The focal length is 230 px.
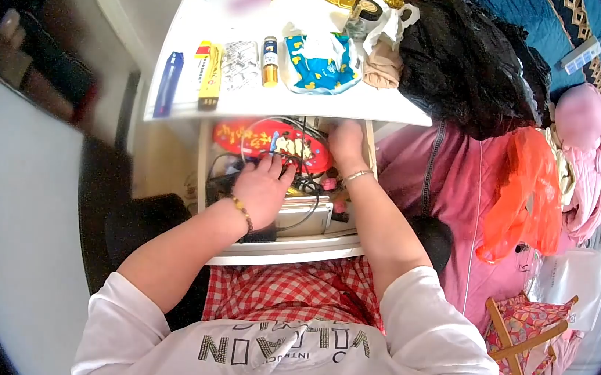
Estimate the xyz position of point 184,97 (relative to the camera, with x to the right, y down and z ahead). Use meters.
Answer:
(-0.157, -0.120, 0.259)

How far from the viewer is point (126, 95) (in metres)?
0.589

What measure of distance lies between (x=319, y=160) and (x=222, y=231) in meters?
0.247

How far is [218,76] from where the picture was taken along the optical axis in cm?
26.2

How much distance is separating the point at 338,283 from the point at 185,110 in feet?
1.298

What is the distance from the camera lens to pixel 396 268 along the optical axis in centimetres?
29.0

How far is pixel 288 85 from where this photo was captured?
275 mm

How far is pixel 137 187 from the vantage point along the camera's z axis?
24.91 inches

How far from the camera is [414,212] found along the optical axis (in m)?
0.479

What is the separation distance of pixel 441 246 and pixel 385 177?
0.755 feet

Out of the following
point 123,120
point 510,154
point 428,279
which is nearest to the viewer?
point 428,279

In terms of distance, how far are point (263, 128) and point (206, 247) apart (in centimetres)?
26.1

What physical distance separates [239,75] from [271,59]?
4.8cm

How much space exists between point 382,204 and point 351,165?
9.0 centimetres

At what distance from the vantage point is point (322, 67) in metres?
0.276

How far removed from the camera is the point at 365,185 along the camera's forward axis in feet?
1.158

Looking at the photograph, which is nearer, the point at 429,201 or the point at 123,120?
the point at 429,201

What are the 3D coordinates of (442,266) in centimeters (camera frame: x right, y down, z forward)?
(30.8, 17.4, 40.3)

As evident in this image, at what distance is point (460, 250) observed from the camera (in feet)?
1.207

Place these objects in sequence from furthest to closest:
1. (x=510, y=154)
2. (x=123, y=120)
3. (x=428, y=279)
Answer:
(x=123, y=120), (x=510, y=154), (x=428, y=279)

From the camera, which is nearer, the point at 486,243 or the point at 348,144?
the point at 486,243

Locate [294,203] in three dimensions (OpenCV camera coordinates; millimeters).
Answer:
(-11, 30, 422)
